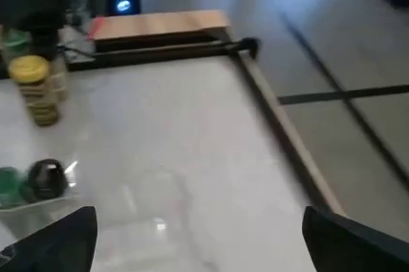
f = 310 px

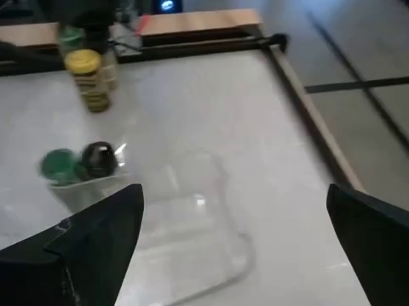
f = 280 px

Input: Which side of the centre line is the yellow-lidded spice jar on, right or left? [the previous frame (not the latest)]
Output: left
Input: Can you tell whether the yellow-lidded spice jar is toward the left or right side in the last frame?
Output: left
